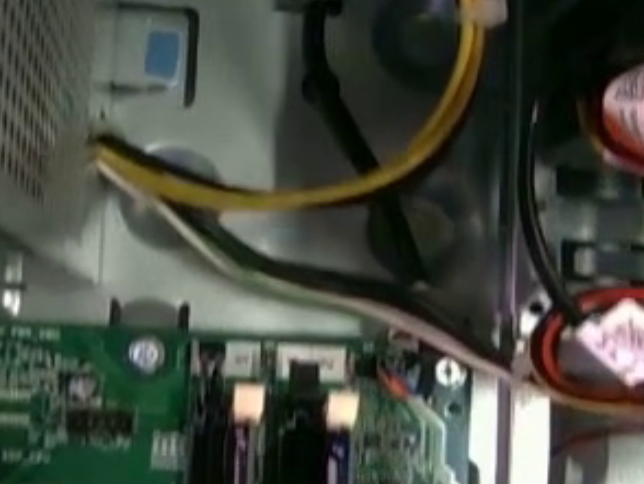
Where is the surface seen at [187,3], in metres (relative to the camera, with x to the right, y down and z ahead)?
(-0.035, -0.062, 0.226)

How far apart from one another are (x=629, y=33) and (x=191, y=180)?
9.0 cm

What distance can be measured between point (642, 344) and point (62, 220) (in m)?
0.098

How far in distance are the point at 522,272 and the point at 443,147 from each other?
0.065m

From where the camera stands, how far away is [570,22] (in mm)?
223

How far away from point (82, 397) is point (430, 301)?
0.281 ft

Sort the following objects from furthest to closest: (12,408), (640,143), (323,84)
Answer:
(323,84)
(12,408)
(640,143)

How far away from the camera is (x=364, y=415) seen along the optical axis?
0.693 ft

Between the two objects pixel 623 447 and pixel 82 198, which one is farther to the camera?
pixel 623 447

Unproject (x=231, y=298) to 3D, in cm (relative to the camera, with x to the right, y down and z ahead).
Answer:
(-2.3, 1.4, 21.7)

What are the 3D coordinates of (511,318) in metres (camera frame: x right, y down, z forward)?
(0.047, 0.019, 0.226)

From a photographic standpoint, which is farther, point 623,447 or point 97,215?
point 623,447

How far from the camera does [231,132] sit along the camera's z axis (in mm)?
224

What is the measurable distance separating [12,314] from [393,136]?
107 mm

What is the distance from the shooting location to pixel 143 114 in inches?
8.71

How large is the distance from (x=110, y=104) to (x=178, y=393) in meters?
0.075

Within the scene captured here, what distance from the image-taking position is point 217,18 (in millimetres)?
227

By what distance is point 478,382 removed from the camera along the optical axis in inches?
8.78

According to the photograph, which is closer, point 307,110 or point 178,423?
point 178,423

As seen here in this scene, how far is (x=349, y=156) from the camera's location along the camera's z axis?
22.7cm

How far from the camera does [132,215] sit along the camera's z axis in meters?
0.217

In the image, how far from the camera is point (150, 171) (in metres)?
0.190

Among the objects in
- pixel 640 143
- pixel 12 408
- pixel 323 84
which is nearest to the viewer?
pixel 640 143
